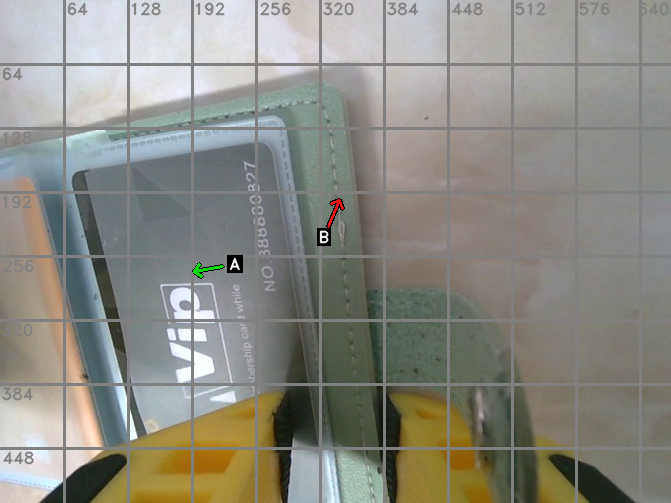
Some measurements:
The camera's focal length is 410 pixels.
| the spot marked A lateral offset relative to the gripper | Left 3 cm. |
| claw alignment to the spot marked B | Right 0 cm, then up 5 cm. |
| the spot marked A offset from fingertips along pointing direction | 1 cm. |
